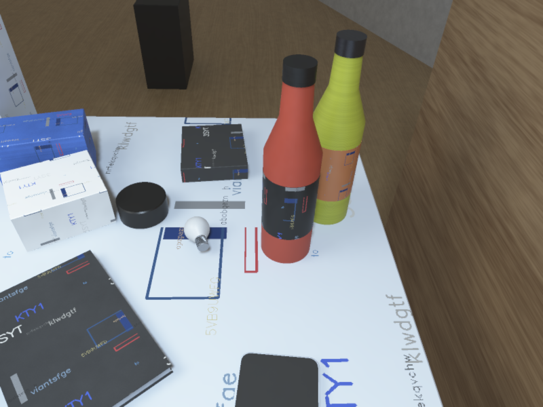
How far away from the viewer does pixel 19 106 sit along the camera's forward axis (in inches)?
24.09

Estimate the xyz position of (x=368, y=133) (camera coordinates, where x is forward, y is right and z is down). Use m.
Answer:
(2.442, 0.554, -0.399)

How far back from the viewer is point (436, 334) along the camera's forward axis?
0.691 metres

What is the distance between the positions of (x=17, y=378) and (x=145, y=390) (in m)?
0.110

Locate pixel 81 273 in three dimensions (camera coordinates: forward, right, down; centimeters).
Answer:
(46.1, -20.6, 7.5)

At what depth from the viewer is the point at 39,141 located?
21.20 inches

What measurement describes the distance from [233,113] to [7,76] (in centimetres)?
201.7

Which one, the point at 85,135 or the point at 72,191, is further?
the point at 85,135

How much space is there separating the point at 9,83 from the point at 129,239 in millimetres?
289

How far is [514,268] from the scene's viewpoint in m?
0.487

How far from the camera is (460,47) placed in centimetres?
61.2

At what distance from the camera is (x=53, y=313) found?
1.386 ft

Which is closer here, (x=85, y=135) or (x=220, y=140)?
(x=85, y=135)

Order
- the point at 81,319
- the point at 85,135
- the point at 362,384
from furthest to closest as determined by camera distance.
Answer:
1. the point at 85,135
2. the point at 81,319
3. the point at 362,384

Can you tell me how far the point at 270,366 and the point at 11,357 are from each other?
0.235 meters

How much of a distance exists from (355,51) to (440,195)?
1.146ft

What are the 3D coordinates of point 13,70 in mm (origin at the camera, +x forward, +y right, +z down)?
(591, -358, -185)

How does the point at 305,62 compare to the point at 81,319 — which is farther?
the point at 81,319

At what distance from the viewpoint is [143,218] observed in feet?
1.703

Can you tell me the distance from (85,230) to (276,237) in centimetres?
23.8

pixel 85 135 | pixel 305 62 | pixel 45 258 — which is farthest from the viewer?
pixel 85 135

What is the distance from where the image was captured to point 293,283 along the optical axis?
0.476 metres

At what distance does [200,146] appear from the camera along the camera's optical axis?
0.627 metres
